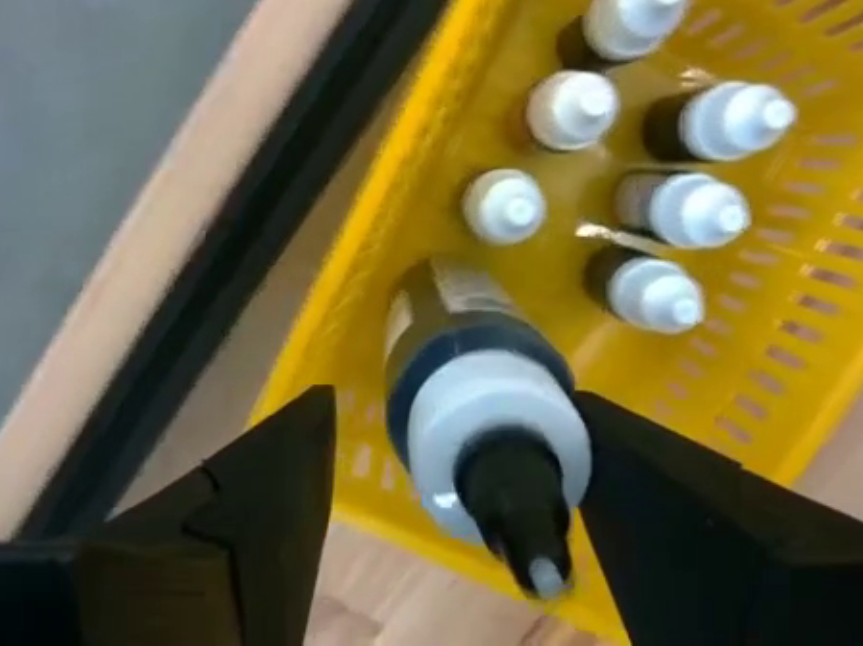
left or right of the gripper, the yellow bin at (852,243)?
From what I can see, right.
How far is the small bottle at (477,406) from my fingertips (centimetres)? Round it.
2 centimeters, roughly.
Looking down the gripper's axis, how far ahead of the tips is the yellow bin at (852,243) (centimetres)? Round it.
4 centimeters.
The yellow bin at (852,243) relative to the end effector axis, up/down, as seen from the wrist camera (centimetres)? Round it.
A correction of 2 centimeters up.
